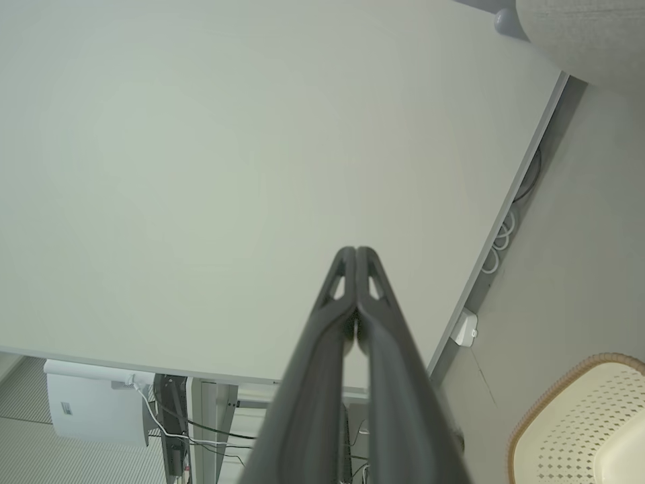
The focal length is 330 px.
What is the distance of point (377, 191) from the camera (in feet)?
2.226

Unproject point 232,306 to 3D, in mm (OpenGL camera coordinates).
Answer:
(-215, -155, -820)

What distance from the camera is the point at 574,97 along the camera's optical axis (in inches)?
24.55

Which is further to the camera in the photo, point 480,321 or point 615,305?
point 480,321

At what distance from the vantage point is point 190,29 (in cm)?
54.7

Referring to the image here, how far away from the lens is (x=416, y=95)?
1.929ft

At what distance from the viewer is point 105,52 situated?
56.4 centimetres

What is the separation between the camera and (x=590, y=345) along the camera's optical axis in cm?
50.1

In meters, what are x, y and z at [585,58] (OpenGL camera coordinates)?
(0.230, 0.161, -0.256)

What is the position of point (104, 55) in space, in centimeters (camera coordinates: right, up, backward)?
(-36.1, 31.0, -56.6)

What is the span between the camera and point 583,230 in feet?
1.817

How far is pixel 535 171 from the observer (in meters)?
0.708

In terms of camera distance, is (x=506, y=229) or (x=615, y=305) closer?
(x=615, y=305)

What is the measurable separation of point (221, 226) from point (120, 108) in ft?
0.890

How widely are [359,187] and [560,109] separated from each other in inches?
19.08

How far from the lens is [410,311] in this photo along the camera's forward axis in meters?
0.825

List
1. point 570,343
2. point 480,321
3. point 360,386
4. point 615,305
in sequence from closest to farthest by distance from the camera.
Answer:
point 615,305
point 570,343
point 480,321
point 360,386

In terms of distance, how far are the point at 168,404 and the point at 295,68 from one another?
995mm

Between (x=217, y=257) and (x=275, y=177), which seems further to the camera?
(x=217, y=257)

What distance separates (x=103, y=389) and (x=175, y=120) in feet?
2.551

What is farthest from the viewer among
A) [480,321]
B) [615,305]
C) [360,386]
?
[360,386]

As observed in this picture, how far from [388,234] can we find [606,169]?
16.78 inches

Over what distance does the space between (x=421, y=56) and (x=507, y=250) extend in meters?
0.500
